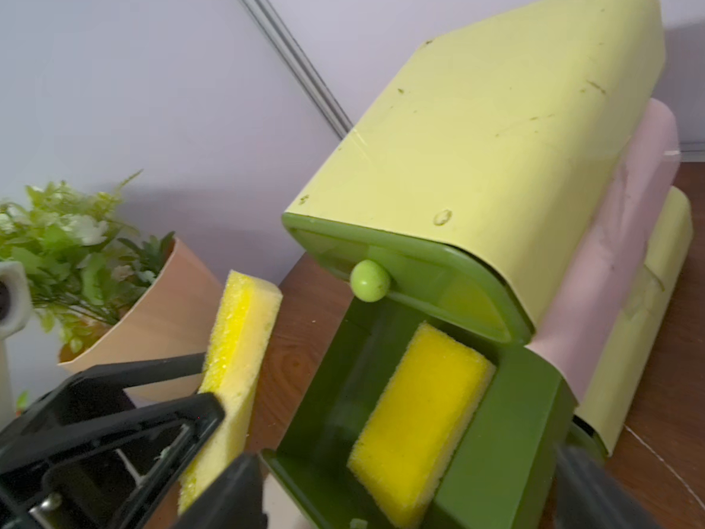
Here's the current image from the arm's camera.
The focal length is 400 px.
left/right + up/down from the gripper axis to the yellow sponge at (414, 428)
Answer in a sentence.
The sideways and vertical offset from the gripper's axis to the yellow sponge at (414, 428) is 1.4 centimetres to the right and 17.4 centimetres down.

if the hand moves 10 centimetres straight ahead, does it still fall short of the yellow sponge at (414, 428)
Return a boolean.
true

